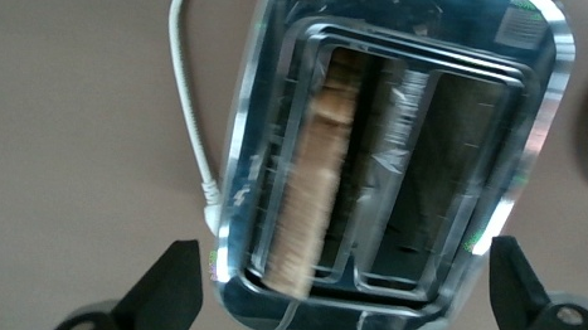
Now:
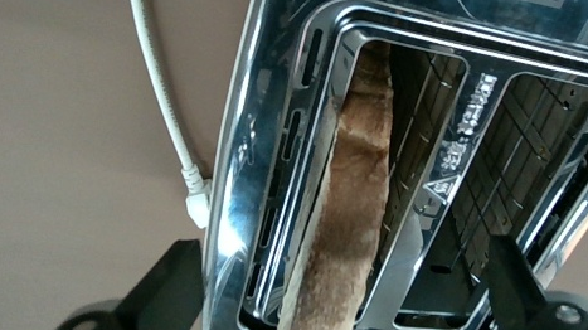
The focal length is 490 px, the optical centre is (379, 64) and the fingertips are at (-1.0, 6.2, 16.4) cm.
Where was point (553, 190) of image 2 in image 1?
[478, 169]
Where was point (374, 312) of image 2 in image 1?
[348, 275]
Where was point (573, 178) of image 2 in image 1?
[494, 159]
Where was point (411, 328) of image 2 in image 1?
[377, 287]
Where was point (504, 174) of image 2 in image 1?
[452, 163]
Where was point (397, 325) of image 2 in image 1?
[366, 285]
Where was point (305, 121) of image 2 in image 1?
[293, 108]
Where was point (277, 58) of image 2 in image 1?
[271, 59]
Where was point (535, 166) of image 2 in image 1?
[471, 154]
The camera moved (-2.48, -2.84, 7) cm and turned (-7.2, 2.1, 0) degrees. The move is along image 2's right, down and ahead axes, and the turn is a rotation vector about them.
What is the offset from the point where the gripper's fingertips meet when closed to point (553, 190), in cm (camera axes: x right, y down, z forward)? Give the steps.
Same point in image 1: (478, 169)
Lens distortion: small
With the camera's turn undone = (478, 169) rotated by (7.2, -2.1, 0) degrees = (458, 105)
Shift in x = 458 - 553 = -95 px
Pixels from centre = 458 - 379 = 79 px
Depth = (focal length × move right - pixels from centre × move ahead) / shift = (490 × (-2.48) - 79 × 7) / (-95) = (-1215.2 - 553) / (-95) = -1768.2 / (-95) = 18.6 cm
Right of the camera = (x - centre x) × depth / focal length = (553 - 379) × 18.6 / 490 = 6.6 cm
Down from the camera = (y - centre y) × depth / focal length = (190 - 64) × 18.6 / 490 = 4.8 cm
From the fingertips = (right, down, depth) - fingertips = (6.6, 4.8, 18.6) - (-1.0, 6.2, 16.4) = (7.6, -1.4, 2.2) cm
Between the fingers? no
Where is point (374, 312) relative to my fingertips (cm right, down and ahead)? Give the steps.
Same point in image 1: (348, 275)
Lens distortion: small
With the camera's turn undone = (348, 275) rotated by (7.2, -2.1, 0) degrees = (332, 206)
Shift in y = 206 - 312 = -106 px
Pixels from centre = 206 - 64 = 142 px
Depth = (focal length × move down - pixels from centre × move ahead) / shift = (490 × (-2.84) - 142 × 7) / (-106) = (-1391.6 - 994) / (-106) = -2385.6 / (-106) = 22.5 cm
Right of the camera = (x - centre x) × depth / focal length = (374 - 379) × 22.5 / 490 = -0.2 cm
Down from the camera = (y - centre y) × depth / focal length = (312 - 64) × 22.5 / 490 = 11.4 cm
From the fingertips = (right, down, depth) - fingertips = (-0.2, 11.4, 22.5) - (-1.0, 6.2, 16.4) = (0.8, 5.2, 6.1) cm
Between the fingers? no
